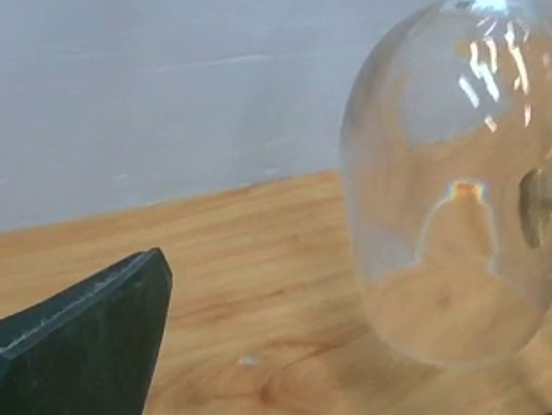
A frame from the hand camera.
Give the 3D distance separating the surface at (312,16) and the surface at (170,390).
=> 21.0 centimeters
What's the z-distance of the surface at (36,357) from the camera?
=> 9.8 centimeters
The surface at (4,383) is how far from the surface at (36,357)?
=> 0.8 centimeters
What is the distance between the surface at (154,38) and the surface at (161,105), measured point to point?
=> 3.9 centimeters
